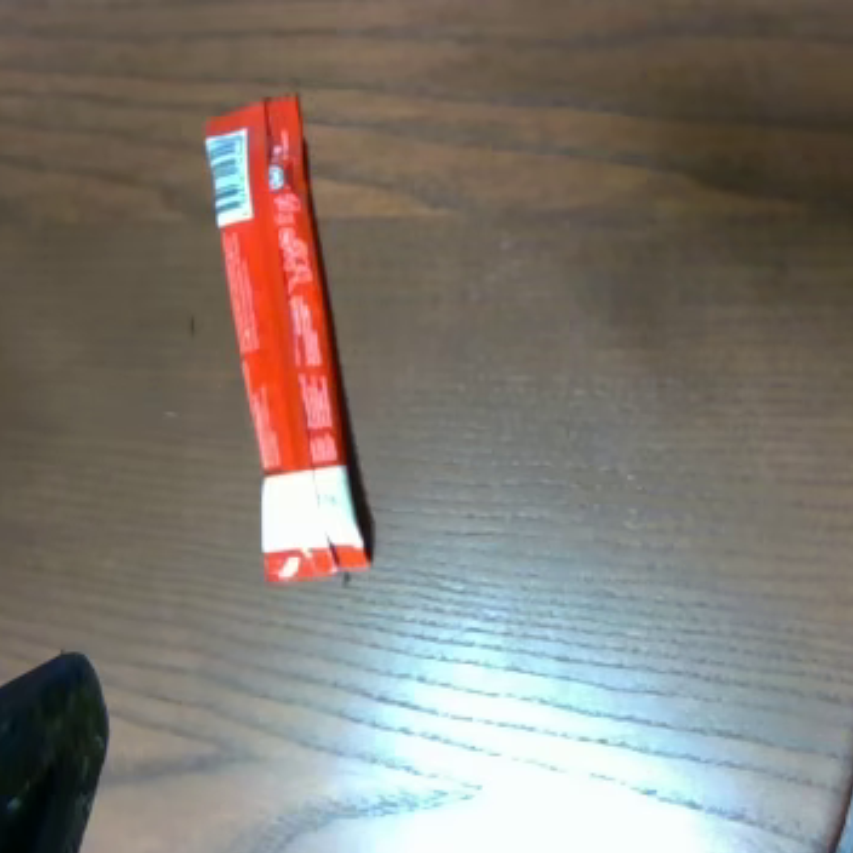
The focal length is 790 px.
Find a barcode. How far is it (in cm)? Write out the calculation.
Pixel: (226, 146)
Edge pixels: (226, 135), (232, 222)
Size in the image = sqrt((232 - 226)^2 + (222 - 135)^2) = 87 px
True size ≈ 3.0 cm
Distance from the camera = focal length * true size / size in the image = 790 * 3.0 / 87 = 27.2 cm
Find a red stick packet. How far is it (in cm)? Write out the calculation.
Pixel: (311, 531)
Edge pixels: (247, 107), (318, 577)
Size in the image = sqrt((318 - 247)^2 + (577 - 107)^2) = 475 px
True size ≈ 15.7 cm
Distance from the camera = focal length * true size / size in the image = 790 * 15.7 / 475 = 26.1 cm
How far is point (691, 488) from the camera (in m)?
0.228
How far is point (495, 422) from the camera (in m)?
0.242
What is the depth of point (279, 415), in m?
0.253
